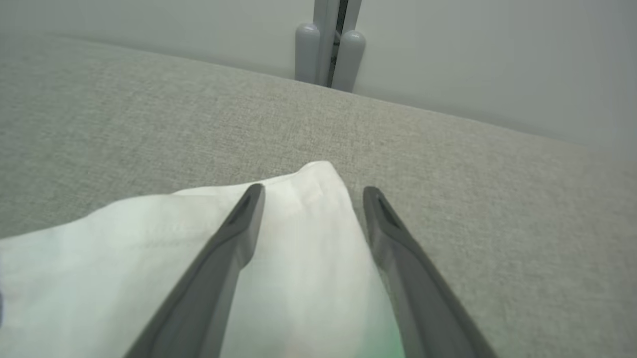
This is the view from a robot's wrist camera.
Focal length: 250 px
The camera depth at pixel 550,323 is 115 mm.
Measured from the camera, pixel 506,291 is 121 mm away.
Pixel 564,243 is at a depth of 141 mm.
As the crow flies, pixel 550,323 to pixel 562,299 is 16 mm.
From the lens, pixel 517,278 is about 125 mm away.
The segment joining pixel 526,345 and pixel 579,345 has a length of 30 mm.
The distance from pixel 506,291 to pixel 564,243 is 57 mm.
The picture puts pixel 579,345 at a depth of 111 mm.
